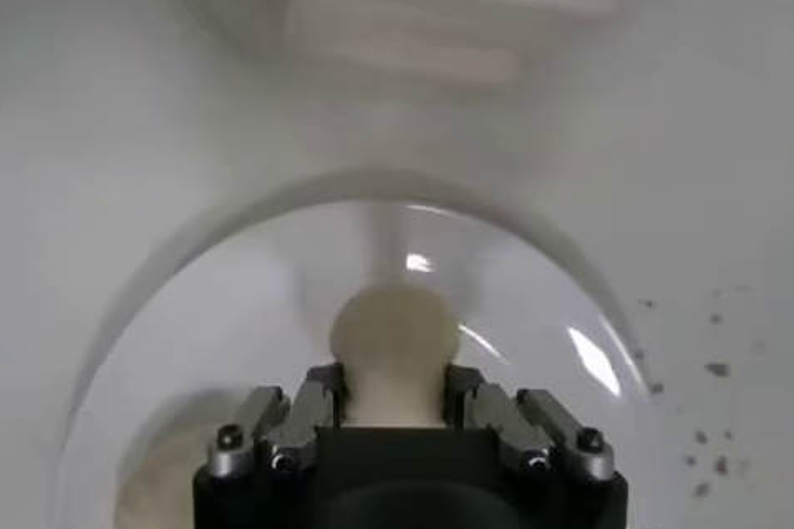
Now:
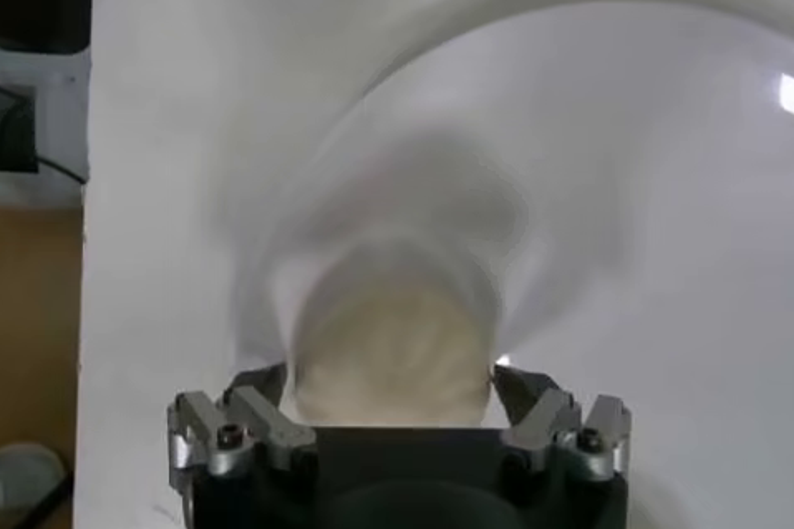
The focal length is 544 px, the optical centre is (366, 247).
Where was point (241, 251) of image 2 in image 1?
[73, 403]
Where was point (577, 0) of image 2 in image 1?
[338, 185]
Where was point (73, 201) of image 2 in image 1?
out of view
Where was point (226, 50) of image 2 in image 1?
[57, 236]
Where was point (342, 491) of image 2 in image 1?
on the gripper
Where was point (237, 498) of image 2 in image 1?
on the gripper
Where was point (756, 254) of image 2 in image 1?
[487, 369]
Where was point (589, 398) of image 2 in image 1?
hidden
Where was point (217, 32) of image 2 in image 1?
[49, 221]
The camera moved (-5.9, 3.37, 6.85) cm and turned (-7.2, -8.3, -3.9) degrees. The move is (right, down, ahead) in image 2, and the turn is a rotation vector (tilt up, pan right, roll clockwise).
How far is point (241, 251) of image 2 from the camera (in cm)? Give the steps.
In image 1: (73, 403)
Lens distortion: small
Without the rotation = (73, 403) rotated by (7.2, 8.3, 3.9) degrees = (167, 308)
Parallax in x = 167 − 241 = -74 px
Pixels from centre = 167 − 366 = -199 px
Depth = (focal length × move right − pixels from centre × move ahead) / parallax = (544 × (-5.9) − (-199) × 6.85) / (-74) = (-3209.6 − (-1363.15)) / (-74) = -1846.45 / (-74) = 25.0 cm
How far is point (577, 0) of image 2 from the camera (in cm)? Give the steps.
In image 1: (338, 185)
Lens distortion: small
Without the rotation = (338, 185) rotated by (7.2, 8.3, 3.9) degrees = (424, 115)
Parallax in x = 424 − 577 = -153 px
Pixels from centre = 424 − 366 = 58 px
Depth = (focal length × move right − pixels from centre × move ahead) / parallax = (544 × (-5.9) − 58 × 6.85) / (-153) = (-3209.6 − 397.3) / (-153) = -3606.9 / (-153) = 23.6 cm
